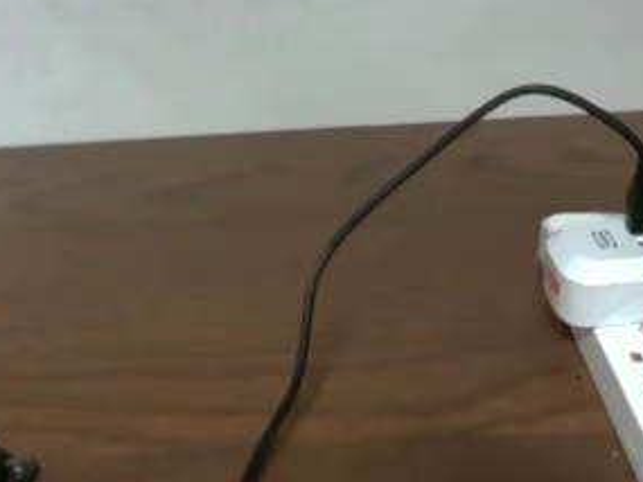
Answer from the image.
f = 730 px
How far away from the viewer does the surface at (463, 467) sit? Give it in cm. That's 30.1cm.
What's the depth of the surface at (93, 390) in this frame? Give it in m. It's 0.365m away.
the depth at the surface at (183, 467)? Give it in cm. That's 31.6cm.
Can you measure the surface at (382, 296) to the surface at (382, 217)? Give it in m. approx 0.088m
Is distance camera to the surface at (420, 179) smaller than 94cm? yes
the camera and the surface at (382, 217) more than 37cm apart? yes
